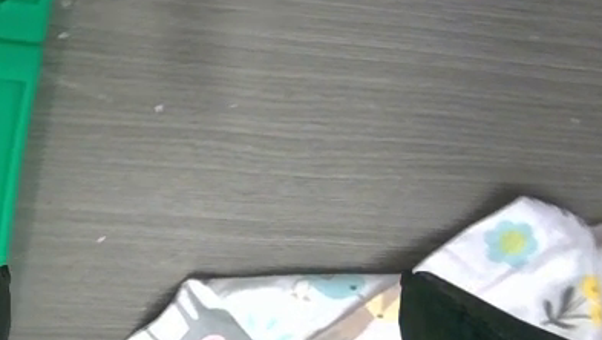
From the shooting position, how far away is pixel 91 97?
30.9 cm

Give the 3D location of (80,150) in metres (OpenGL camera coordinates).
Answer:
(-0.108, 0.009, -0.314)

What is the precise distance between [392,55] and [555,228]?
0.424 ft

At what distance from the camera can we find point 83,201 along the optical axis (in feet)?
1.05

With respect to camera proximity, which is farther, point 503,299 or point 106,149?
point 503,299

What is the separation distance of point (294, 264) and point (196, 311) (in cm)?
5.9

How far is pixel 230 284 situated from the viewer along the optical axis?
34.4 cm

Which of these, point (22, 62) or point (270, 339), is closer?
point (22, 62)

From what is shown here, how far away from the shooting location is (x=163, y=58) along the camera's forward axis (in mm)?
314

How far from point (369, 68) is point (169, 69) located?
10.1cm

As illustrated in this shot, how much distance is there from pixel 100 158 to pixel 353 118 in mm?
130

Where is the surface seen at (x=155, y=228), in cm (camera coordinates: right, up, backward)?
(-7.6, -3.0, -33.4)

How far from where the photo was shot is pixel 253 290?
1.129 feet

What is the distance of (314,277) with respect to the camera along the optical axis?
35.7 cm

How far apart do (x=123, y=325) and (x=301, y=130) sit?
140mm

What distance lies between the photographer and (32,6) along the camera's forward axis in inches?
10.08

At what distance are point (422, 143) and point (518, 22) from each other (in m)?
0.08

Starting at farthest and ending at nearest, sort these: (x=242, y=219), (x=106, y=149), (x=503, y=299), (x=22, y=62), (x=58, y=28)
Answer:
1. (x=503, y=299)
2. (x=242, y=219)
3. (x=106, y=149)
4. (x=58, y=28)
5. (x=22, y=62)

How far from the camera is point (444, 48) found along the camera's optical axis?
0.35m

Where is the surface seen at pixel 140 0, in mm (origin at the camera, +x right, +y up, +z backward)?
(-75, 79, -305)

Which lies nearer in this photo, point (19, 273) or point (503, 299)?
point (19, 273)

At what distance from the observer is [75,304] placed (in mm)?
333

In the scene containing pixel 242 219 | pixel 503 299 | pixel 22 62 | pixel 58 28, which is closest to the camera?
pixel 22 62
